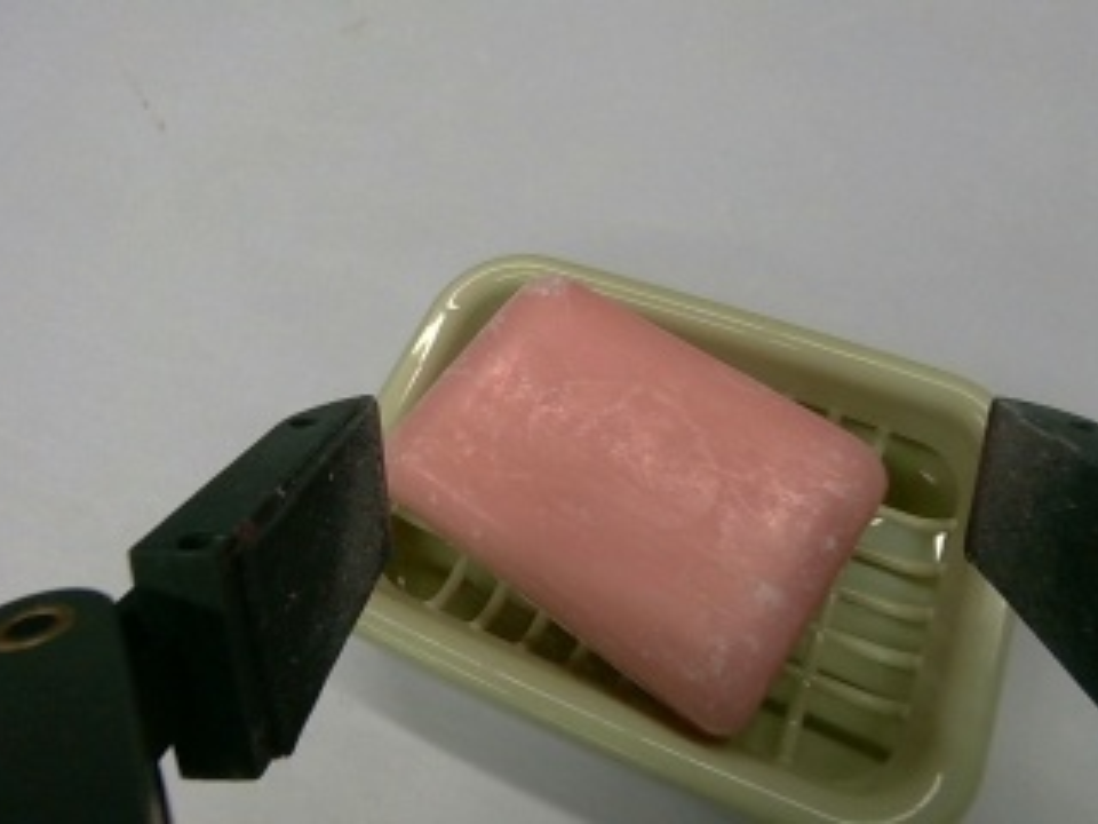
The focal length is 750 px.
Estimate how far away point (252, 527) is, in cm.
6.7
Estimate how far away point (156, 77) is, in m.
0.25
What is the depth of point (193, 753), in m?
0.07
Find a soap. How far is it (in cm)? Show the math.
Location: (639, 485)
Edge pixels: (450, 365), (815, 609)
Apparent span = sqrt((815 - 450)**2 + (609 - 365)**2) = 439 px
True span ~ 7.5 cm
Depth = focal length * true span / apparent span = 750 * 7.5 / 439 = 12.8 cm
